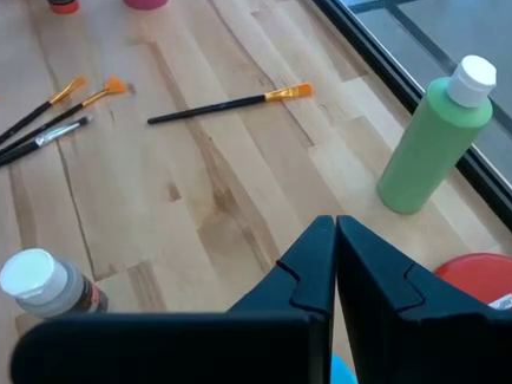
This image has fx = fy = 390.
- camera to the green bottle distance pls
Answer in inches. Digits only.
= 10.5
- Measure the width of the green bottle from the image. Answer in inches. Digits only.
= 1.8
